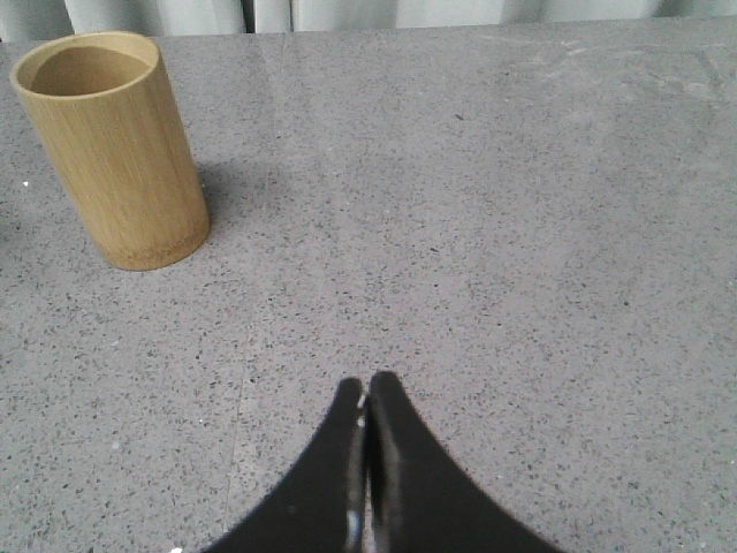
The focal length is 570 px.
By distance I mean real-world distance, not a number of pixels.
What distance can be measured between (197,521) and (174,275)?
0.541ft

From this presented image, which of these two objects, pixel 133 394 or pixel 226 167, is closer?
pixel 133 394

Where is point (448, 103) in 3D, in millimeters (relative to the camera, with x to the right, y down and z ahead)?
(78, -149, 530)

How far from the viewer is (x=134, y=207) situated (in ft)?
1.128

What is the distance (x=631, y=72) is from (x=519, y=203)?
244 mm

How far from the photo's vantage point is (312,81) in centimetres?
56.1

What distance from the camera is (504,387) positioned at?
31.7 centimetres

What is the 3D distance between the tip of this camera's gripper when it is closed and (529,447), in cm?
20.3

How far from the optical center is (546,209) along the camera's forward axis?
0.422m

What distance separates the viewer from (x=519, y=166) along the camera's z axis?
0.460m

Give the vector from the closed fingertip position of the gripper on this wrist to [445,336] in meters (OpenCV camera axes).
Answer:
(0.045, 0.013, 0.225)

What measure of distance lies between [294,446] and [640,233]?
0.280 metres

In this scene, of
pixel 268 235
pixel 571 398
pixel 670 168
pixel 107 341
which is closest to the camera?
pixel 571 398

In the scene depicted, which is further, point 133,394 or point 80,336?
point 80,336

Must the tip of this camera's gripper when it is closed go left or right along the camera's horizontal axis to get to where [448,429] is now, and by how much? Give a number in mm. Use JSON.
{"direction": "right", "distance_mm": 41}

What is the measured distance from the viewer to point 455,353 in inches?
13.12

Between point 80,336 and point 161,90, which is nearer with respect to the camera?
point 161,90

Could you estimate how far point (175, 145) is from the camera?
0.346 meters

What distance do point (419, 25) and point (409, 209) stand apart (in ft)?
1.129

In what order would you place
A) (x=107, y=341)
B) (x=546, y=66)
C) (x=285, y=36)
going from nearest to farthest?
(x=107, y=341) < (x=546, y=66) < (x=285, y=36)

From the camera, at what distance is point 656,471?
28.2cm

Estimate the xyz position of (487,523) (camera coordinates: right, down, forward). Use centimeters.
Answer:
(1.4, 3.0, 6.5)

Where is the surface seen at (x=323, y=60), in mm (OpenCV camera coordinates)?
(-44, -210, 592)

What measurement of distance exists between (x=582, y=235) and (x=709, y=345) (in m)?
0.106

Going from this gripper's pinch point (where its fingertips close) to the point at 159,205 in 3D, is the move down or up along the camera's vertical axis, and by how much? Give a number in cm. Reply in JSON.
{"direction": "up", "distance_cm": 6.7}

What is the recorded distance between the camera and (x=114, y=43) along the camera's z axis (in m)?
0.339

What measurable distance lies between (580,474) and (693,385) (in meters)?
0.090
